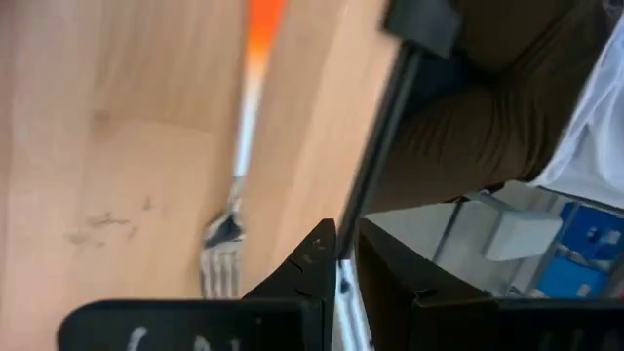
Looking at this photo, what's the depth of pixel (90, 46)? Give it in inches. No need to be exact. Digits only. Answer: 4
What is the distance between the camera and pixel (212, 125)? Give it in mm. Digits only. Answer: 145
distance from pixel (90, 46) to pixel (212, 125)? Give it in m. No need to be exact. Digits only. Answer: 0.05
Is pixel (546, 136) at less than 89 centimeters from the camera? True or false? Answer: True
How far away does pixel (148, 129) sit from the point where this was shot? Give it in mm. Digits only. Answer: 131
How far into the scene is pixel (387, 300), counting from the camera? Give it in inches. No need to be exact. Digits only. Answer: 3
